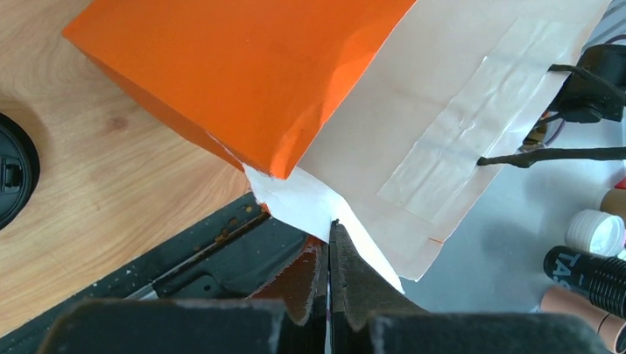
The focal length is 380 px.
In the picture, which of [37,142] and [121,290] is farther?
[121,290]

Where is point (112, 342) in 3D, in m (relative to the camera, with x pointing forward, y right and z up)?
(0.032, -0.017, -0.014)

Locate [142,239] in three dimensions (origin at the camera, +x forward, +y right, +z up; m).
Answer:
(0.363, -0.161, -0.059)

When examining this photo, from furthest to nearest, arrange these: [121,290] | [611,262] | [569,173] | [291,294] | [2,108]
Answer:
[569,173] → [611,262] → [121,290] → [2,108] → [291,294]

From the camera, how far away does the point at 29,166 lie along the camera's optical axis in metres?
0.275

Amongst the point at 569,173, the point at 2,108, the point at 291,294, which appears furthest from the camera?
the point at 569,173

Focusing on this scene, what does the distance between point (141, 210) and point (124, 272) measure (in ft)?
0.227

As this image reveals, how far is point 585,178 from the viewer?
682 mm

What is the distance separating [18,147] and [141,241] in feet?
0.426

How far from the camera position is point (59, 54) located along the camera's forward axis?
12.11 inches

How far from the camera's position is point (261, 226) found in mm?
415

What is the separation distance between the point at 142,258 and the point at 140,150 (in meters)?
0.109

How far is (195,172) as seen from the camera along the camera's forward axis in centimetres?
37.2

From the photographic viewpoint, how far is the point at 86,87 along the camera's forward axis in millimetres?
319

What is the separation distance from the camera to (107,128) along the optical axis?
1.089 ft

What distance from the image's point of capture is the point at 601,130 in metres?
0.676

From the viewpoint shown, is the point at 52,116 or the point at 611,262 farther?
the point at 611,262

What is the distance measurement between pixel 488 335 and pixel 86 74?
36.2 cm

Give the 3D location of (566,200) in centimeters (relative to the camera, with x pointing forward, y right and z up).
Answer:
(66.9, 47.0, -4.3)

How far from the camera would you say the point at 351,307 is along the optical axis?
69 millimetres

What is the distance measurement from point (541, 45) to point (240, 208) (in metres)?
0.317

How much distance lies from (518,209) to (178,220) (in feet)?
1.743

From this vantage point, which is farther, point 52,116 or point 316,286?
point 52,116
